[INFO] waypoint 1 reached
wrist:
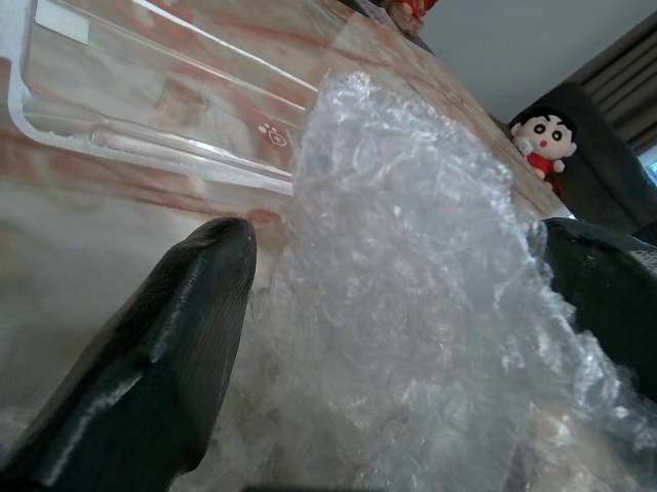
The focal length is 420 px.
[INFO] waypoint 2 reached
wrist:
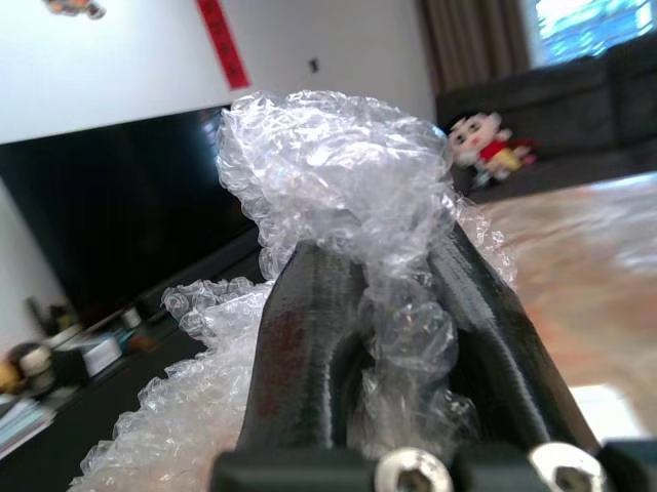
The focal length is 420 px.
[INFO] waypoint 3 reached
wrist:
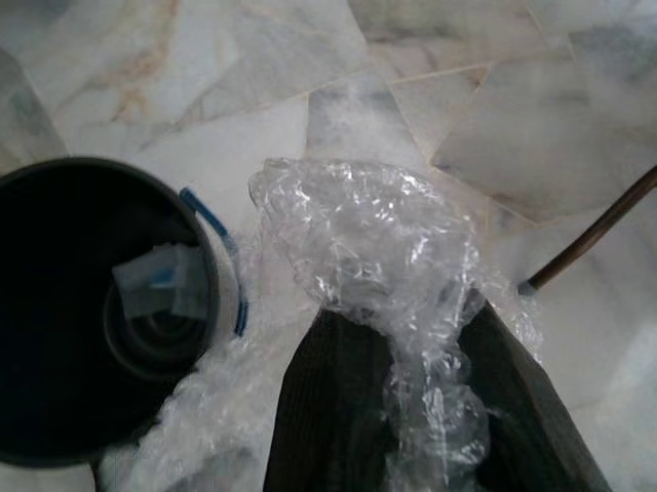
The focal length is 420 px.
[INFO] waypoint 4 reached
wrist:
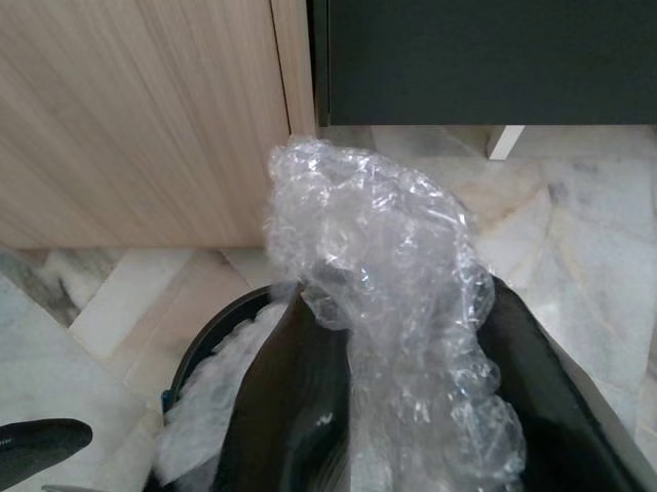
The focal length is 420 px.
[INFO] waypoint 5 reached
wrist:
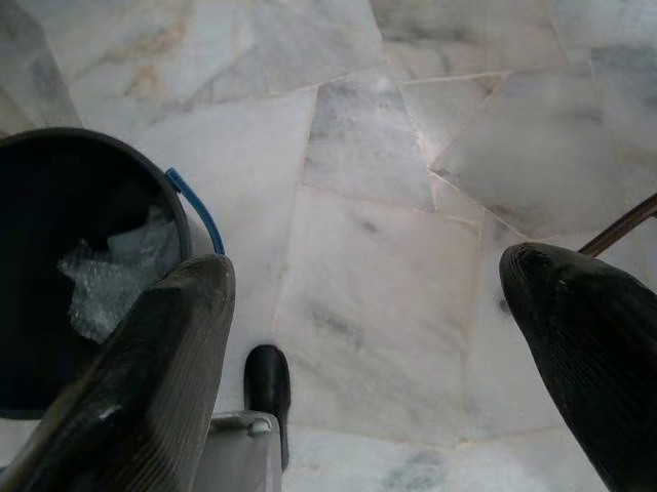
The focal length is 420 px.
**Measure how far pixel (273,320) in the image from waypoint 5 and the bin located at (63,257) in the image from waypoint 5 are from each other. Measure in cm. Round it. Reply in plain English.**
Just about 32 cm.

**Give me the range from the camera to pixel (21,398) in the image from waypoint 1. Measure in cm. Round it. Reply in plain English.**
9 cm from the camera.

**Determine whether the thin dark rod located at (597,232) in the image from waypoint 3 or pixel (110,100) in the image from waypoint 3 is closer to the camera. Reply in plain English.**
The thin dark rod located at (597,232) in the image from waypoint 3 is closest.

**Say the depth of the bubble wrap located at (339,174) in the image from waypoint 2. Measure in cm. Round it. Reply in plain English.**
The depth is 7 cm.

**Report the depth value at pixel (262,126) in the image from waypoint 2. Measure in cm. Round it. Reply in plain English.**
Close to 9 cm.

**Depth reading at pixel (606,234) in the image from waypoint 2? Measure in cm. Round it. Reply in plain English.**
Maybe 53 cm.

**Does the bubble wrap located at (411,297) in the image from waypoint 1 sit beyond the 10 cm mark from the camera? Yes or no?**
No.

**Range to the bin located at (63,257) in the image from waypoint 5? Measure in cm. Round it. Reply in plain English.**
The bin located at (63,257) in the image from waypoint 5 sits about 59 cm away.

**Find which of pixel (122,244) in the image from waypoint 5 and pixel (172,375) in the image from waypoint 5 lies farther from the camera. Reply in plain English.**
Pixel (122,244) in the image from waypoint 5, by depth.

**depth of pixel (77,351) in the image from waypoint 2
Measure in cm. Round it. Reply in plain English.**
About 99 cm from the camera.

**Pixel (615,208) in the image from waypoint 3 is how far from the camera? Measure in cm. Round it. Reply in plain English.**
57 cm.

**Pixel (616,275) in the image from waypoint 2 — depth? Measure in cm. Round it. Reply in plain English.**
44 cm or so.

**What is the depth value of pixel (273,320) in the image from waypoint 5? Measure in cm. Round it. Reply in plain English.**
The camera is 67 cm from pixel (273,320) in the image from waypoint 5.

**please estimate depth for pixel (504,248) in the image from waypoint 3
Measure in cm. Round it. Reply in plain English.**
Its depth is about 72 cm.

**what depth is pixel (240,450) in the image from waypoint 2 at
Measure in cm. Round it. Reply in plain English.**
About 6 cm.

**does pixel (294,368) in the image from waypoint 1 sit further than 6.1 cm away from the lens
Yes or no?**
Yes.

